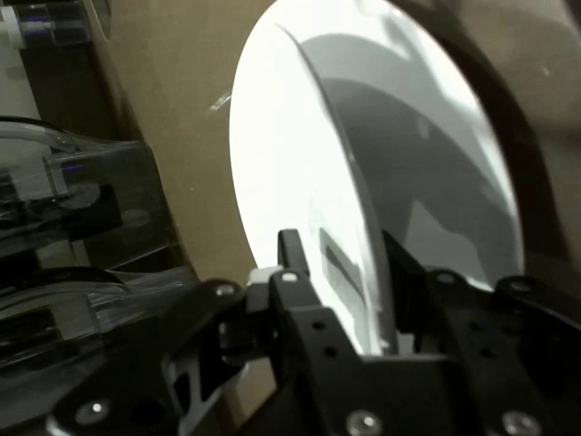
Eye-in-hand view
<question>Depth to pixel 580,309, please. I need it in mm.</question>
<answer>about 114 mm</answer>
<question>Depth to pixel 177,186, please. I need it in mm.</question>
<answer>about 493 mm</answer>
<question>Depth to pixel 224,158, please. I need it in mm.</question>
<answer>about 355 mm</answer>
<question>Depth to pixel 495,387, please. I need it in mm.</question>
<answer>about 80 mm</answer>
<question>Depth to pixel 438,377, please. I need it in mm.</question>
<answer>about 90 mm</answer>
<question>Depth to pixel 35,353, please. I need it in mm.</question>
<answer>about 428 mm</answer>
